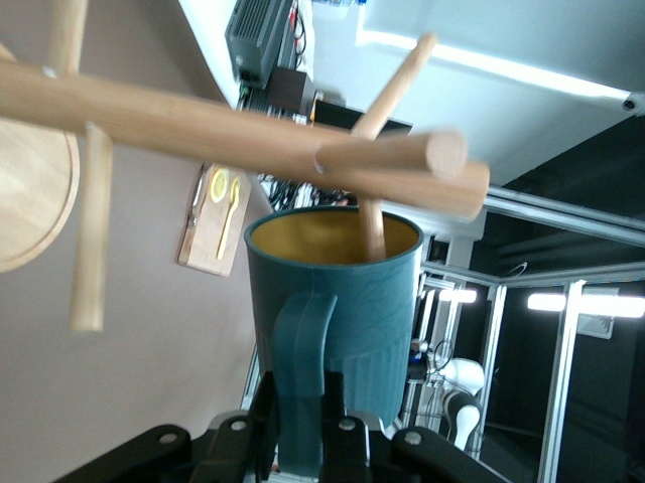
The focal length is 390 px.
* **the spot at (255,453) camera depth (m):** 0.11
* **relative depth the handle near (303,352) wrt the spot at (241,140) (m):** -0.02
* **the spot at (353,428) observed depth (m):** 0.12
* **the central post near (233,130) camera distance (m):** 0.15
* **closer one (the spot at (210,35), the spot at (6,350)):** spot at (6,350)
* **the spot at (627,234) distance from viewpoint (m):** 0.83
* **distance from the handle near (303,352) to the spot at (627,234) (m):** 0.96
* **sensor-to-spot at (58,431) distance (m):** 0.41
